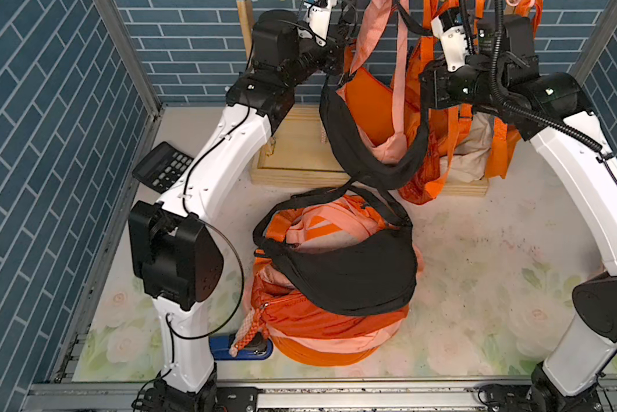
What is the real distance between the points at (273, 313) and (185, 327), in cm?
17.2
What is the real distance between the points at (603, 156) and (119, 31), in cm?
105.0
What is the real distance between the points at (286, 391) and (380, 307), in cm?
25.4
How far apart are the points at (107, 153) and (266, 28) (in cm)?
65.5
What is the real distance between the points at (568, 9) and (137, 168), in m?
1.118
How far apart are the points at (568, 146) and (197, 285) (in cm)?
46.0
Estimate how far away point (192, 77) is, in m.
1.198
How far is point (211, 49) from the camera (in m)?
1.124
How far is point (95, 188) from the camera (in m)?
0.984
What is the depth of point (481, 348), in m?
0.826
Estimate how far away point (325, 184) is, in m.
1.035
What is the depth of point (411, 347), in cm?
82.7
